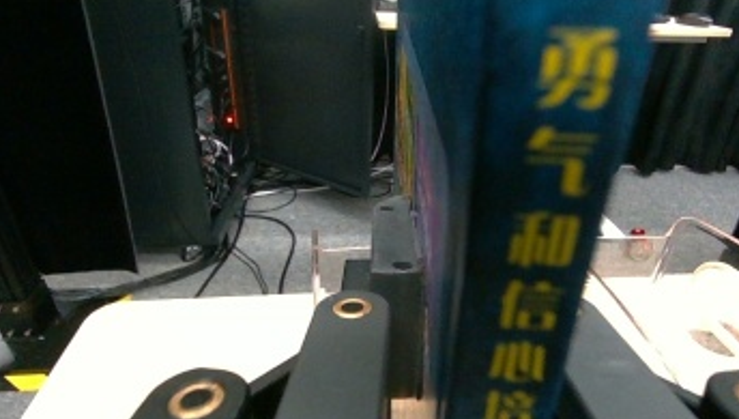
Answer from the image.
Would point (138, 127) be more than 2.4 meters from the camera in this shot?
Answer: nope
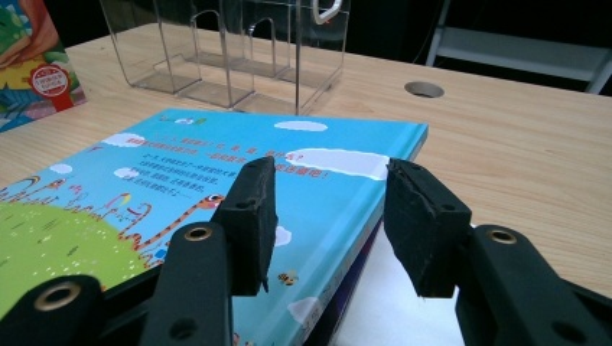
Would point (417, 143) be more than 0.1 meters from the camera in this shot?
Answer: yep
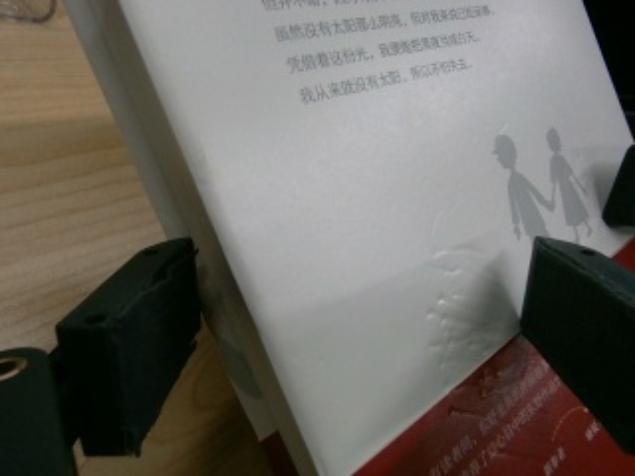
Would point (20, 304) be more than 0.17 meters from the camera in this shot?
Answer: nope
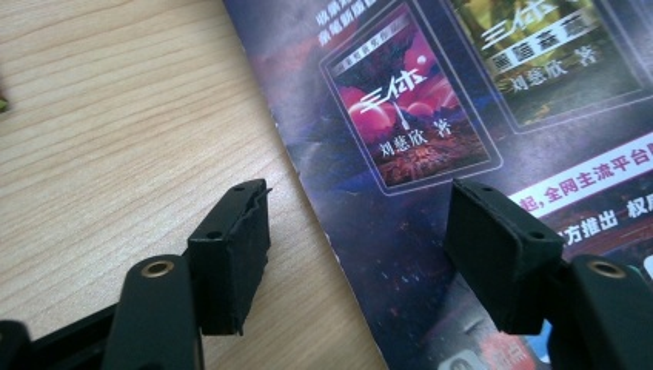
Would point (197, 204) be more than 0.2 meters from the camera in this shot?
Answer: nope
